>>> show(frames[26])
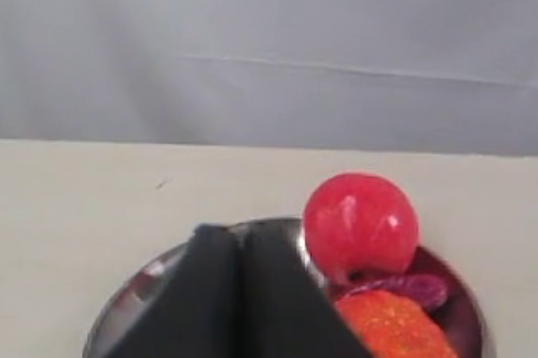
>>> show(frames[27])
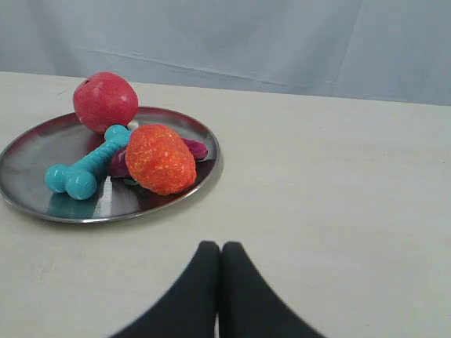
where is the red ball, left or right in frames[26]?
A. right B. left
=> A.
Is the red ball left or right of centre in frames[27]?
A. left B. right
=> A.
